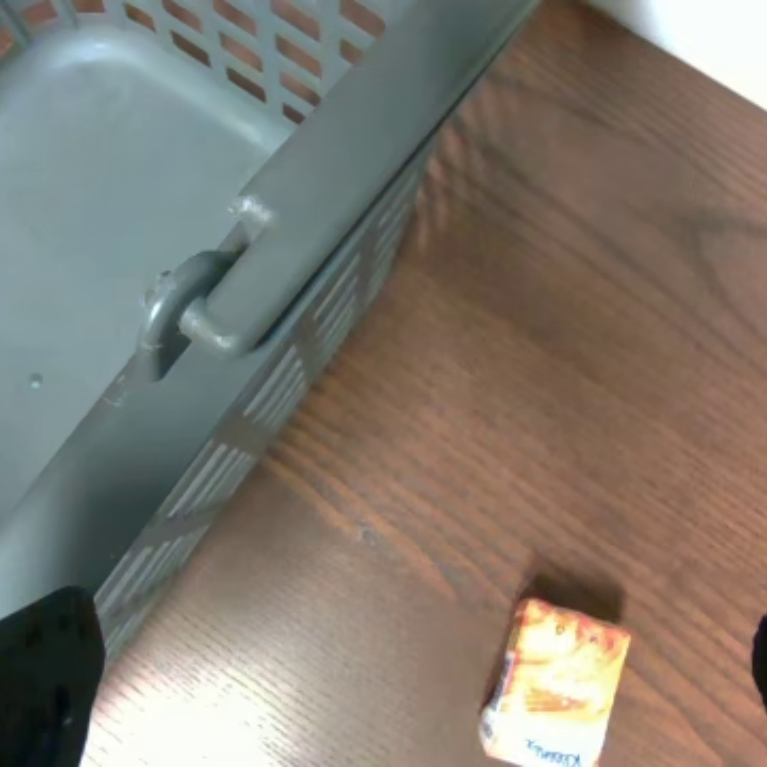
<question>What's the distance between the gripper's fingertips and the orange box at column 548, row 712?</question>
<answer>Estimated at 263 mm.</answer>
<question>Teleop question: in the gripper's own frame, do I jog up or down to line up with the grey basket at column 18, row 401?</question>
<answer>Shift down.</answer>
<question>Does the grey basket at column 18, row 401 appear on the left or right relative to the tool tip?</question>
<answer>Should be left.</answer>
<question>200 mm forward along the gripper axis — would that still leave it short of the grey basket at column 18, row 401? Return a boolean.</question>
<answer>true</answer>
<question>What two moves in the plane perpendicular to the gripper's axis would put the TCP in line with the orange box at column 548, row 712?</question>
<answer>It's 58 mm right and 207 mm down in the gripper's frame.</answer>
